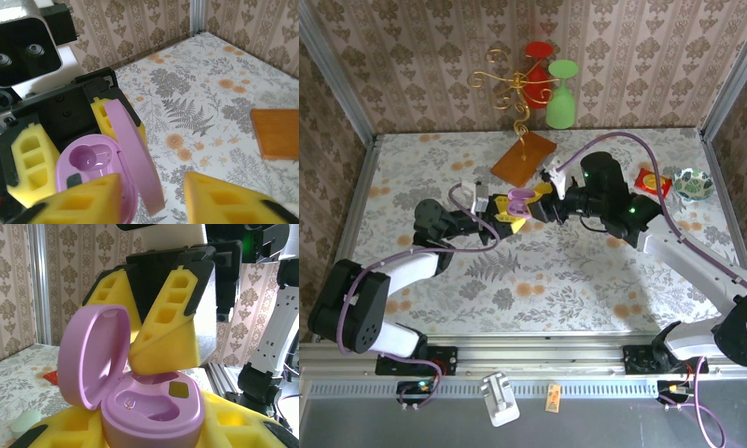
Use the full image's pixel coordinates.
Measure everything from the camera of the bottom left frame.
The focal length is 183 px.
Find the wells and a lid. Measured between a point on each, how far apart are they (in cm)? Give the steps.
Wells: at (135, 403), depth ≈ 7.3 cm
Lid: at (94, 355), depth ≈ 7.3 cm
Difference in the image plane ≈ 2.6 cm
Depth difference = 7.3 − 7.3 = 0.0 cm
Distance = √(difference in the image plane² + depth difference²) = √(2.6² + 0.0²) = 2.6 cm
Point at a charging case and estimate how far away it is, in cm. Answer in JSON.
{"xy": [154, 412], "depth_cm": 7.0}
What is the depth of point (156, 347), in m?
0.086
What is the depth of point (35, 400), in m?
0.450
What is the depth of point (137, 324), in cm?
14.2
